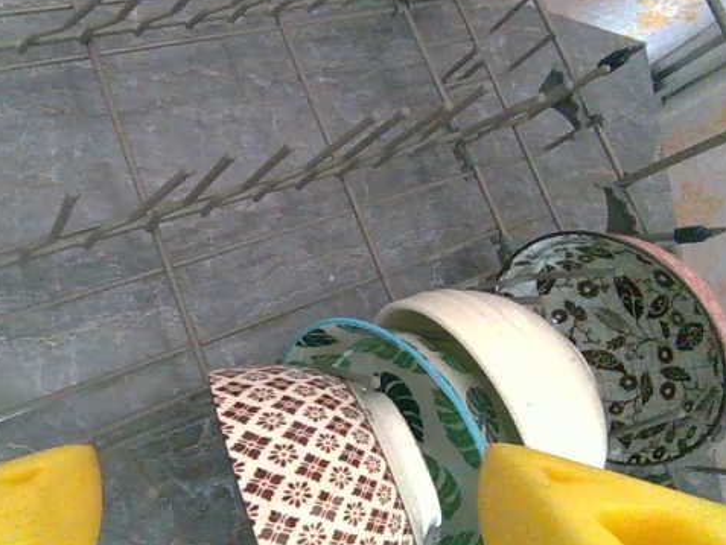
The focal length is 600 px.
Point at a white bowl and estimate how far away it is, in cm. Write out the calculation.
Pixel: (538, 372)
Endpoints: (425, 292), (606, 441)
Apparent size = √((606 − 425)² + (441 − 292)²) = 234 px
True size ≈ 8.7 cm
Distance from the camera = focal length × true size ÷ apparent size = 600 × 8.7 ÷ 234 = 22.3 cm
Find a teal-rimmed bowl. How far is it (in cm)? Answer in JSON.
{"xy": [346, 344], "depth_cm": 26.8}
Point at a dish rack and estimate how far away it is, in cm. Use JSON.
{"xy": [85, 250], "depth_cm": 30.9}
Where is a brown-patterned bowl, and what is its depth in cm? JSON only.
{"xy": [321, 497], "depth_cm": 18.2}
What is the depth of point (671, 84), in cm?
53.2
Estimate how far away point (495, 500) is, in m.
0.087
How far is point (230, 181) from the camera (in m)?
0.348
